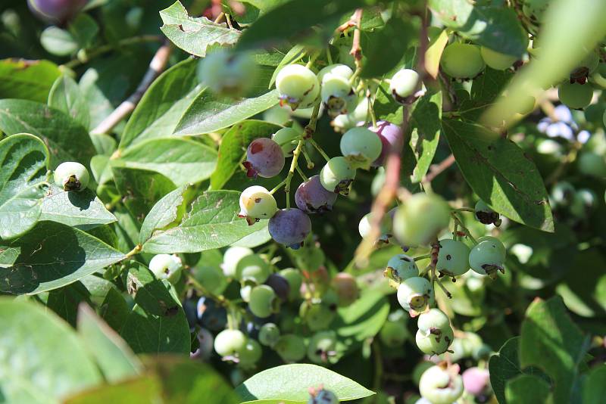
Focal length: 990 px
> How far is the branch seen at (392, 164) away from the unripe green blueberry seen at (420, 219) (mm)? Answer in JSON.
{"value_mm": 12}
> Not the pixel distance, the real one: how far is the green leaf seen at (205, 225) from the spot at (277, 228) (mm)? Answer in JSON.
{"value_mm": 27}
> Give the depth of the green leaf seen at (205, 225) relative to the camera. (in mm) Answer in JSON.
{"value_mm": 311}
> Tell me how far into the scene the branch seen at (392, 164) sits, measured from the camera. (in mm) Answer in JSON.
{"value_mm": 197}
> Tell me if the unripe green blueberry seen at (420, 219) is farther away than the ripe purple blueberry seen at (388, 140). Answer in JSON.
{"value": false}
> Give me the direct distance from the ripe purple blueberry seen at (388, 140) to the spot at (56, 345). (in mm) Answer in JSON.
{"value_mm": 114}
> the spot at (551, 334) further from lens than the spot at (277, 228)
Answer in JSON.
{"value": false}
